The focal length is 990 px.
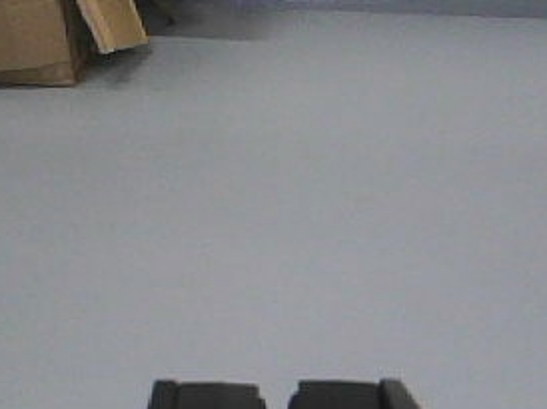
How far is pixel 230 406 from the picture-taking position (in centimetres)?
13.2

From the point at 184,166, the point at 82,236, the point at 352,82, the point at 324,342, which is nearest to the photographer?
the point at 324,342

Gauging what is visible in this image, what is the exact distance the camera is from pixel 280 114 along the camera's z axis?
2.17m

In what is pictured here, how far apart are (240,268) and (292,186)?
0.953 feet

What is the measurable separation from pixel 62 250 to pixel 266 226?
363 mm

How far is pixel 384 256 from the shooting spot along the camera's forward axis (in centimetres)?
172.8

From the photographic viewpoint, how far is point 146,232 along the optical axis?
177.0 cm

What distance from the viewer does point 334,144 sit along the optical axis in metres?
2.06

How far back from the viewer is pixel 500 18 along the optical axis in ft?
8.74

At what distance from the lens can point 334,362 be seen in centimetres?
149.2

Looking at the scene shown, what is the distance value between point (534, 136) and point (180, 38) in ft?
3.05

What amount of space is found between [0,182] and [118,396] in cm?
65.8

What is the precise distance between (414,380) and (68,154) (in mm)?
907

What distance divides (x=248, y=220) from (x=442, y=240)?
35.3cm

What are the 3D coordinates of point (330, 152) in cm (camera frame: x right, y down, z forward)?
(11.7, -10.8, 203.5)

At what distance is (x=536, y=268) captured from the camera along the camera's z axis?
1.71 m

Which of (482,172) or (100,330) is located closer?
(100,330)

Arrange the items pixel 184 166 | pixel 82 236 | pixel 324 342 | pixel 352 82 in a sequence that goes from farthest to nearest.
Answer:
1. pixel 352 82
2. pixel 184 166
3. pixel 82 236
4. pixel 324 342

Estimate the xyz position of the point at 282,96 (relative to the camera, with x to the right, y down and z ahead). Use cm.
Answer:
(2.0, -24.7, 225.0)

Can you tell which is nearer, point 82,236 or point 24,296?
point 24,296

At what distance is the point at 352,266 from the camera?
5.569ft

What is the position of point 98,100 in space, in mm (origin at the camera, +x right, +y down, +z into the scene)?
(-391, -233, 2212)
